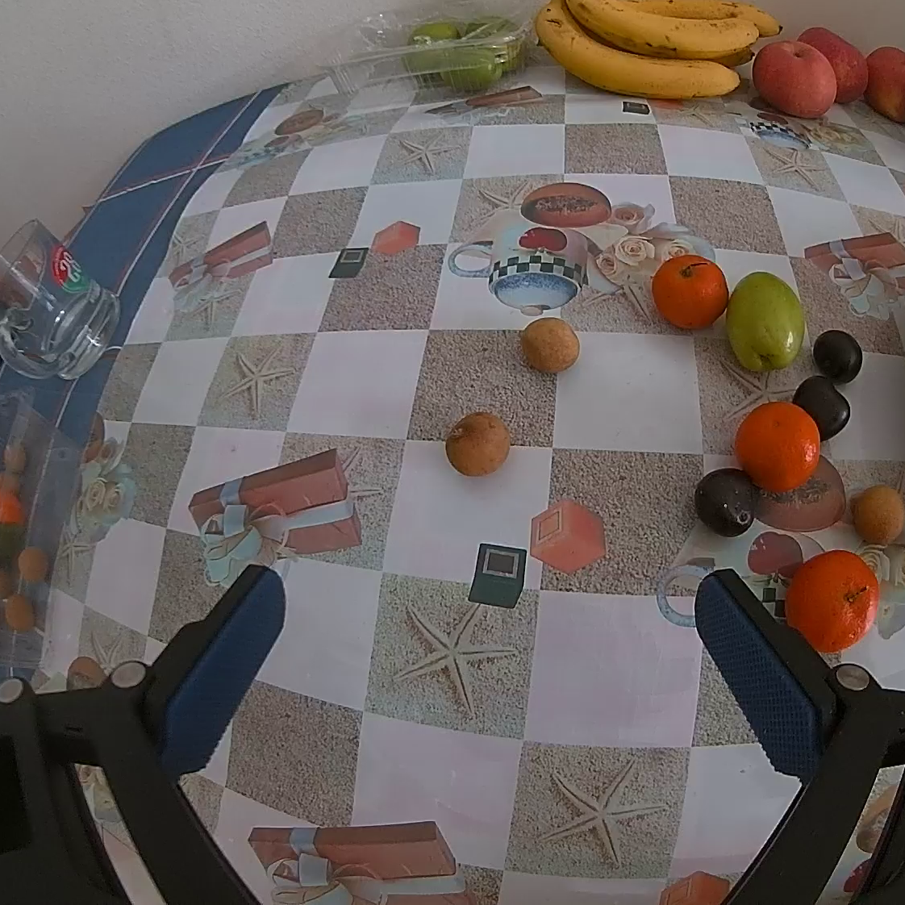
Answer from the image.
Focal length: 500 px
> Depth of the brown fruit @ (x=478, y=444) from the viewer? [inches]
7.7 inches
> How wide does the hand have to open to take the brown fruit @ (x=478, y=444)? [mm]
26 millimeters
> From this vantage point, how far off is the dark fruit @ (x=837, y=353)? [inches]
7.4 inches
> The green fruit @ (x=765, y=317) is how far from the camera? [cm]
18.6 centimeters
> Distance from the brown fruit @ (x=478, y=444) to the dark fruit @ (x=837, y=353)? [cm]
17.3 centimeters
